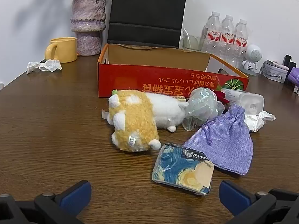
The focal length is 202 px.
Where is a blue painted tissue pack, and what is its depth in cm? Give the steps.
Location: (183, 170)
Edge pixels: (156, 160), (212, 176)
Apparent size = √((212 - 156)² + (176 - 160)²) = 58 px
Physical size ≈ 6.7 cm
Distance from the camera = focal length · physical size / apparent size = 202 · 6.7 / 58 = 23.3 cm
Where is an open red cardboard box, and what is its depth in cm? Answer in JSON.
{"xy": [170, 81], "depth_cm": 38.8}
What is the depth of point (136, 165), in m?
0.245
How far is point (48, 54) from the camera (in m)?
0.510
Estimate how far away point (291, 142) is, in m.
0.343
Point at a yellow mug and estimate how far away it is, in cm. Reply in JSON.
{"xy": [62, 50], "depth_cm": 55.1}
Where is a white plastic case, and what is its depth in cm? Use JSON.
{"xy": [248, 101], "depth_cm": 34.9}
